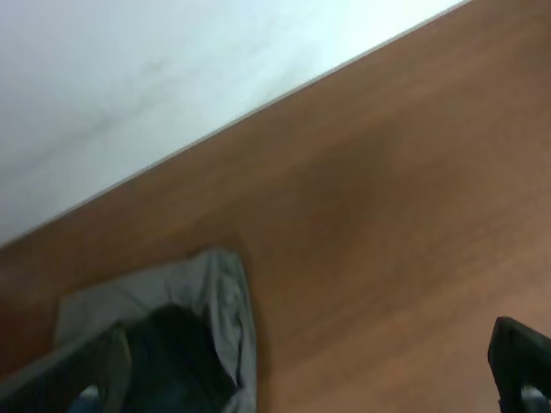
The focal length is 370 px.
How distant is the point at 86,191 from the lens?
69.9cm

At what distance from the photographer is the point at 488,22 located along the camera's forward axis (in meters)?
0.620

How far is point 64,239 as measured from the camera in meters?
0.693

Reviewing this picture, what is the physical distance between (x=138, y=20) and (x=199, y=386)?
18.11 inches

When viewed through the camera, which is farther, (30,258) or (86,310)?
(30,258)

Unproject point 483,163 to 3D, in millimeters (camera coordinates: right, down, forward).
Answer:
(306, -63, 518)

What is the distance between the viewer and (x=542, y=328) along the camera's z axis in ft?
1.353

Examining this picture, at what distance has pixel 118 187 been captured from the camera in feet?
2.319

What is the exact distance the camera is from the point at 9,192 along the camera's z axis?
0.644 meters

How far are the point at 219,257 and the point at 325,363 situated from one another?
0.668 ft

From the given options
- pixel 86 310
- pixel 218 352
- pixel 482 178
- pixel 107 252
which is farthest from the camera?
pixel 107 252

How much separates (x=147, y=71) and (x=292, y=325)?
416 millimetres

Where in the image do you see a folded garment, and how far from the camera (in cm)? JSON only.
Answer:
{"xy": [191, 333], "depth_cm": 47.8}

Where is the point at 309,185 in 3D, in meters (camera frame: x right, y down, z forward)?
(0.055, -0.033, 0.590)

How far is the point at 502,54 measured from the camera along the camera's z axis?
0.584 metres

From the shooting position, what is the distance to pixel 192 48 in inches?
21.81

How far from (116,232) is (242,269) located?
0.253m
